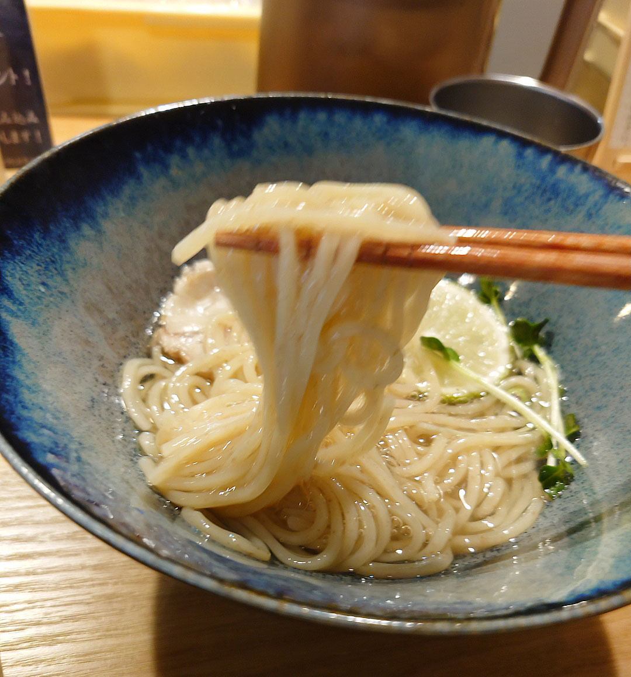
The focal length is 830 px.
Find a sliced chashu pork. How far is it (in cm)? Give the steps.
Position in the image: (191, 313)
Edge pixels: (174, 359), (210, 262)
Size in the image = sqrt((210 - 174)**2 + (359 - 262)**2) = 103 px
Physical size ~ 3.8 cm
Depth = focal length * physical size / size in the image = 830 * 3.8 / 103 = 30.6 cm
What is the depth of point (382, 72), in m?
0.362
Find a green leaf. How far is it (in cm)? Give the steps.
Position in the image: (527, 335)
Edge pixels: (525, 320), (530, 359)
Size in the image = sqrt((530 - 525)**2 + (359 - 320)**2) = 39 px
Physical size ~ 1.5 cm
Depth = focal length * physical size / size in the image = 830 * 1.5 / 39 = 31.9 cm
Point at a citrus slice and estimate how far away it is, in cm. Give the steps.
Position in the image: (463, 338)
Edge pixels: (448, 279), (471, 398)
Size in the image = sqrt((471 - 448)**2 + (398 - 279)**2) = 121 px
Physical size ~ 4.5 cm
Depth = focal length * physical size / size in the image = 830 * 4.5 / 121 = 30.9 cm
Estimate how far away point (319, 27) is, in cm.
35.0
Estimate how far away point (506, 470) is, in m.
0.279
